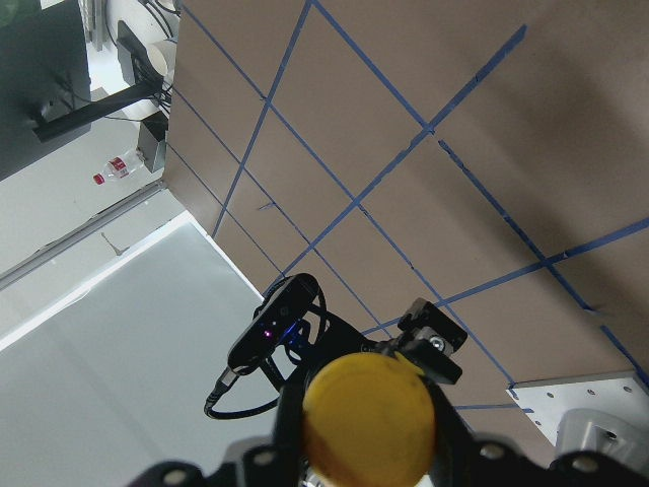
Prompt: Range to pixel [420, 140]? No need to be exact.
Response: 26 in.

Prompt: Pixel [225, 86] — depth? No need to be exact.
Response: 36 in.

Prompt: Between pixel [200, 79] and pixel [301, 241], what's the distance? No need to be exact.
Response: 16 in.

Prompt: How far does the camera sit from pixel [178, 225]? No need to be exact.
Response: 103 in.

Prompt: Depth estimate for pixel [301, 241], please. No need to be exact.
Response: 43 in.

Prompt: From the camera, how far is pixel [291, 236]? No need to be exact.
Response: 43 in.

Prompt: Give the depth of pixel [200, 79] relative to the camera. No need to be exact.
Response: 38 in.

